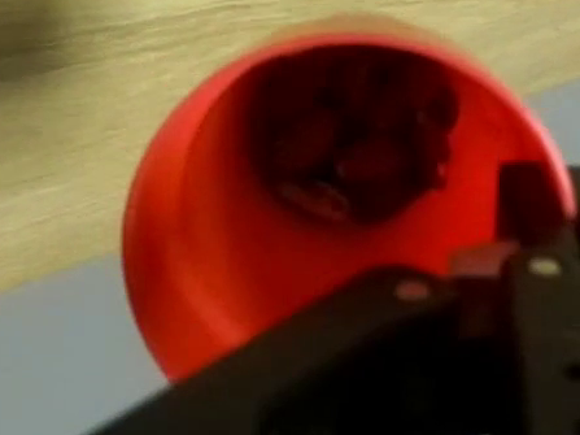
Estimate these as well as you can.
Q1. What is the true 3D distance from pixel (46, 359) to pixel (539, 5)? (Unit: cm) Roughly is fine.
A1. Approximately 34cm

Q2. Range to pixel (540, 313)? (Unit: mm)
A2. Approximately 113mm

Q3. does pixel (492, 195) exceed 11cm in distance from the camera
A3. Yes

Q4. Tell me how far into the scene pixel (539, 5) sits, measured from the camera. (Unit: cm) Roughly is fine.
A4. Approximately 53cm

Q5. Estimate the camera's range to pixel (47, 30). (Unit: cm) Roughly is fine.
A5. Approximately 35cm

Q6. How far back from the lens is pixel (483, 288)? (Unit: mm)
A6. Approximately 131mm

